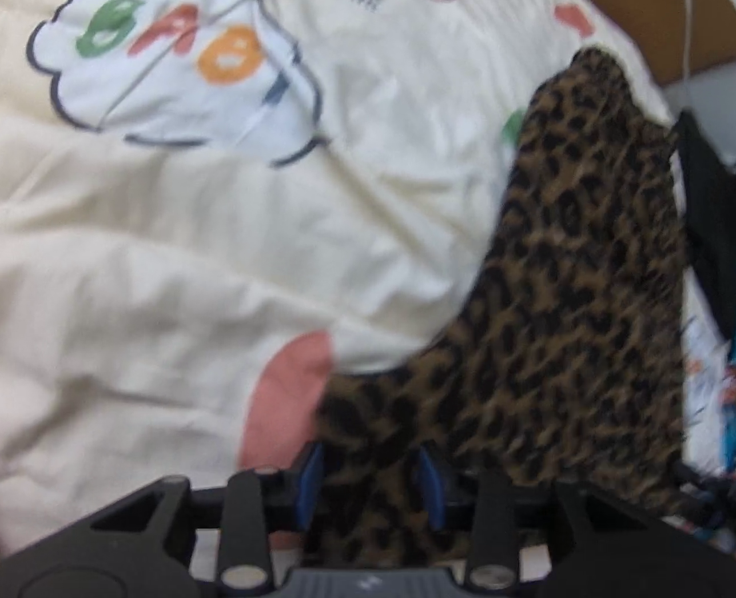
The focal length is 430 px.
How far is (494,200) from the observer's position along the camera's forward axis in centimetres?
21.8

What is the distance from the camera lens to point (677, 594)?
0.037m

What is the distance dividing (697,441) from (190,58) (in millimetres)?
628

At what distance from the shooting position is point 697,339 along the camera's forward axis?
415mm

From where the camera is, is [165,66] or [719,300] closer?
[165,66]

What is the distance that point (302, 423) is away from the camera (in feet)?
0.506

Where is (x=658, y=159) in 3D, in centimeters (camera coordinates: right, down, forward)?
(25.0, -12.8, 28.3)

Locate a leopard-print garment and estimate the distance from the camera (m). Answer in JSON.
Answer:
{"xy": [573, 303], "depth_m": 0.230}

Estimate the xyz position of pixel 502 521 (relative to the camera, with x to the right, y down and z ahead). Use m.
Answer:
(0.027, 0.043, 0.070)

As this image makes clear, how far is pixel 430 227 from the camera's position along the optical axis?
0.620 ft

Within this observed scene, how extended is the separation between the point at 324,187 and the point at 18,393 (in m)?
0.147

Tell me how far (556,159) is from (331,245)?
165 mm

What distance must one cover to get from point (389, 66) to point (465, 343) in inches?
6.17

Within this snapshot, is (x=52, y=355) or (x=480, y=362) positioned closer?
(x=52, y=355)

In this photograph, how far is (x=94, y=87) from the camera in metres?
0.128

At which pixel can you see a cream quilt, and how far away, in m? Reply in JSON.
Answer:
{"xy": [143, 268], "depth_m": 0.134}

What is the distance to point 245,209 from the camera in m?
0.155

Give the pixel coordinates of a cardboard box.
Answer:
[659, 12]

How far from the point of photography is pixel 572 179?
0.240m

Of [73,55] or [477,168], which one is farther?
[477,168]
